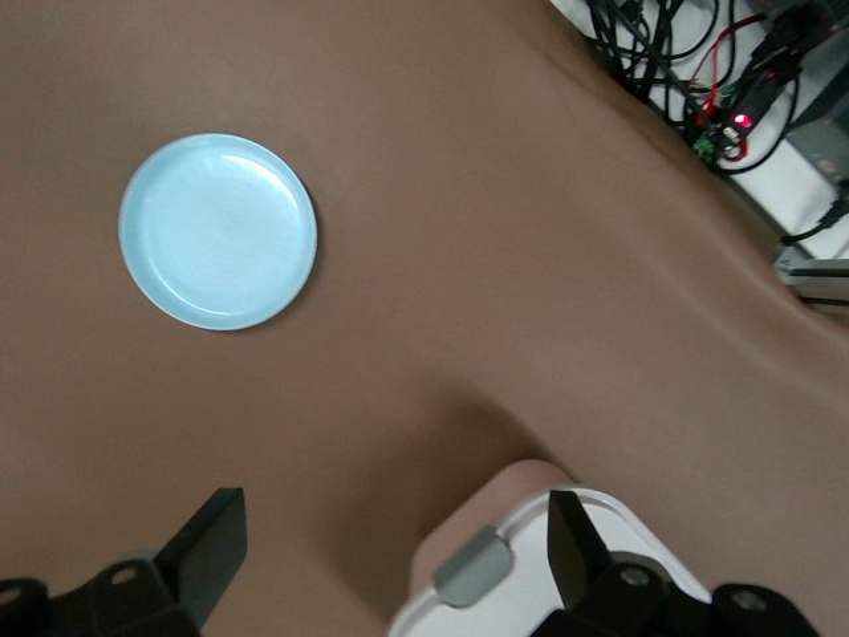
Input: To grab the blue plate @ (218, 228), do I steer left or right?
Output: left
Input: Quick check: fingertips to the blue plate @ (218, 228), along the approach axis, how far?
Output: 34.8 cm
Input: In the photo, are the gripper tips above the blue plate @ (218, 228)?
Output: no
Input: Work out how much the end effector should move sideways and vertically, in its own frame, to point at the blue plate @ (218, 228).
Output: 19.6 cm left, 12.5 cm up
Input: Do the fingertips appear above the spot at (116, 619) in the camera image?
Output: yes
